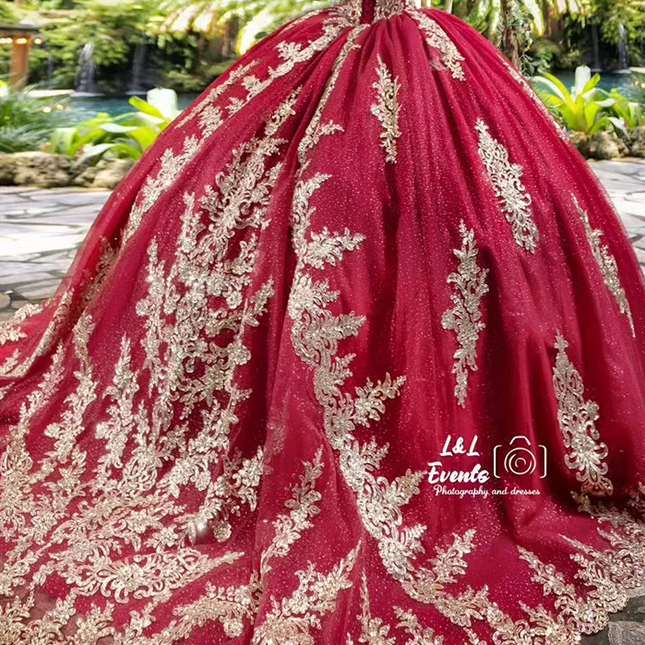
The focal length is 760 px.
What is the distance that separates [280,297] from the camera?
1523 millimetres

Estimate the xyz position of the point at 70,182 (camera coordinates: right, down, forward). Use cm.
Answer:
(-193, -108, 570)

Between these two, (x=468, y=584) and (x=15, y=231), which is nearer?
(x=468, y=584)

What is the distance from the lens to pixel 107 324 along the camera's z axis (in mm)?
1833

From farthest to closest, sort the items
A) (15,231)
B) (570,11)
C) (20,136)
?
(570,11), (20,136), (15,231)

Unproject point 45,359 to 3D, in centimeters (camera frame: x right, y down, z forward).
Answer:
(-74, 10, 199)

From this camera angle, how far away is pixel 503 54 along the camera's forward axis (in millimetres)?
1998

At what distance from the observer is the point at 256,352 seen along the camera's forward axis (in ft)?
5.03

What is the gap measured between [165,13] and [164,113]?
178 centimetres

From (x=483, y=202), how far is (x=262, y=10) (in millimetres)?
6395

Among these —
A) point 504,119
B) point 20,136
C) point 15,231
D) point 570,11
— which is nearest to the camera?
point 504,119

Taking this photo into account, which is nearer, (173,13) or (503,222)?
(503,222)

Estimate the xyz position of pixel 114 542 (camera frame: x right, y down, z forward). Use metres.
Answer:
(-0.40, 0.42, 1.46)

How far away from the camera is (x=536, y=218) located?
1.63 metres

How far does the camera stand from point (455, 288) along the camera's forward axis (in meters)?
1.54

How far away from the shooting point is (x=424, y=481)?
1.48 metres

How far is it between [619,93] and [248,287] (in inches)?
276

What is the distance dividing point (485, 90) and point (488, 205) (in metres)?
0.34

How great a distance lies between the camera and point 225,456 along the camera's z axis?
153 centimetres

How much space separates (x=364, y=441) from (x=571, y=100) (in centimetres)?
595

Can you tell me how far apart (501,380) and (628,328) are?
39 cm

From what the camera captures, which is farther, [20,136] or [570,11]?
[570,11]

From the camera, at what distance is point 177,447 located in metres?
1.63
